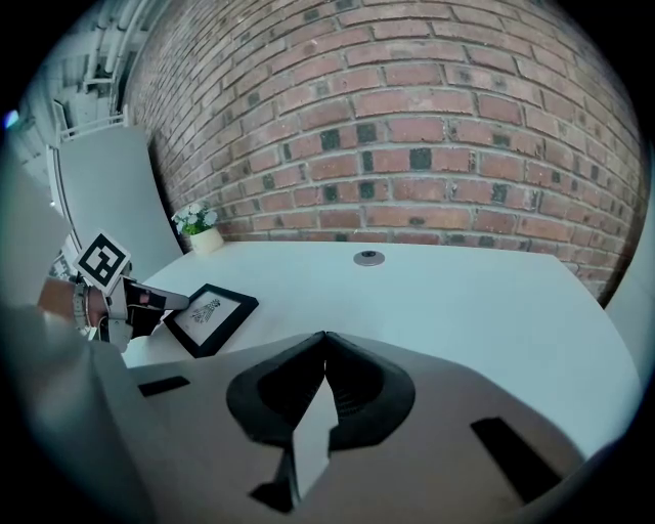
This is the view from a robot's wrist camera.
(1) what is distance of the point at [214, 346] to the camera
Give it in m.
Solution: 0.156 m
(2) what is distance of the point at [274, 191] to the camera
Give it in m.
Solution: 0.390 m
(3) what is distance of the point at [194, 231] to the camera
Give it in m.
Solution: 0.418 m
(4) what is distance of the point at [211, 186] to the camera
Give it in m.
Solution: 0.464 m
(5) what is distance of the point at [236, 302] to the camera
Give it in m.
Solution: 0.218 m
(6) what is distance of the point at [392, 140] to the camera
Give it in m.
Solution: 0.240 m
